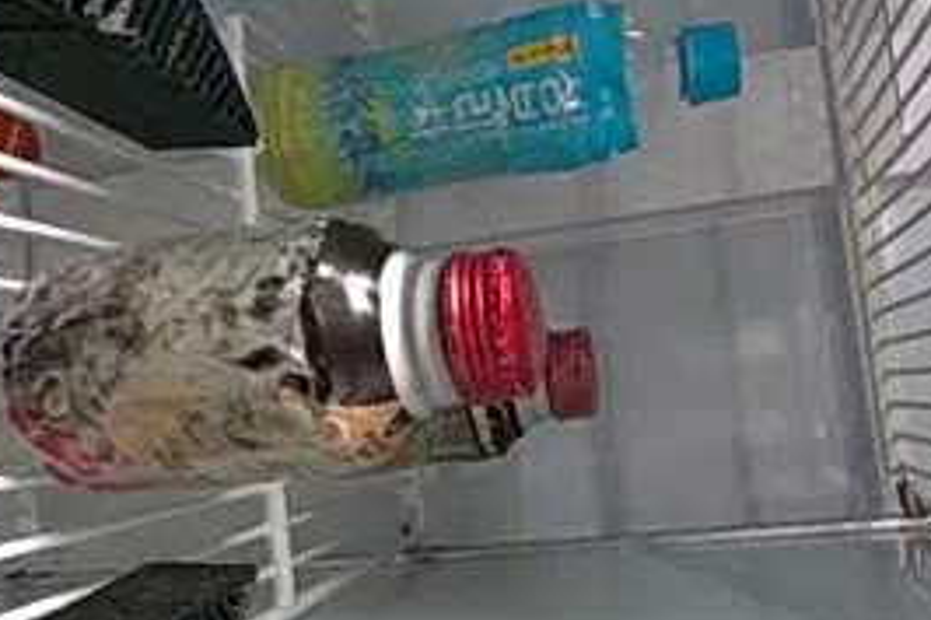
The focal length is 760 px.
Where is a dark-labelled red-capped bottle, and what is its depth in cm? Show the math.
Position in the image: (239, 355)
Edge pixels: (264, 232), (281, 473)
Apparent size = sqrt((281 - 264)**2 + (473 - 232)**2) = 242 px
Physical size ~ 5.8 cm
Distance = focal length * physical size / apparent size = 760 * 5.8 / 242 = 18.2 cm
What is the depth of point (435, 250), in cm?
48.8
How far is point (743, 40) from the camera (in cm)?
46.2
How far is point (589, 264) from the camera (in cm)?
47.0
